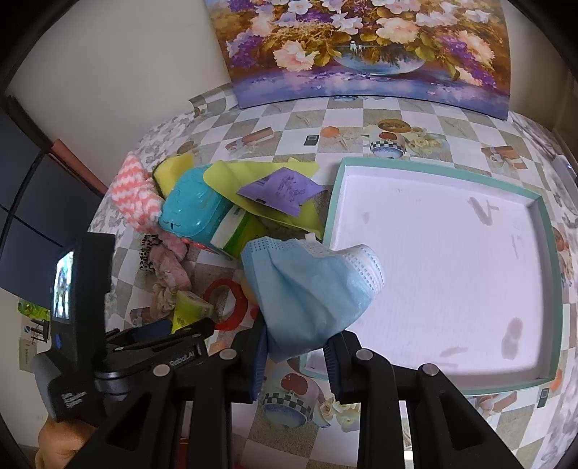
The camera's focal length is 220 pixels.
Say how far the point at (x=285, y=214) is from the blue face mask located at (x=310, y=292). Answer in a sentence.
Answer:
I get 11.9 centimetres.
Which object, the blue face mask located at (x=310, y=292) or the point at (x=285, y=214), has more distance to the camera? Answer in a sentence.
Answer:
That would be the point at (x=285, y=214).
Could you check which is nearer to the camera, the point at (x=338, y=367) or the point at (x=172, y=349)? Tell me briefly.
Answer:
Looks like the point at (x=338, y=367).
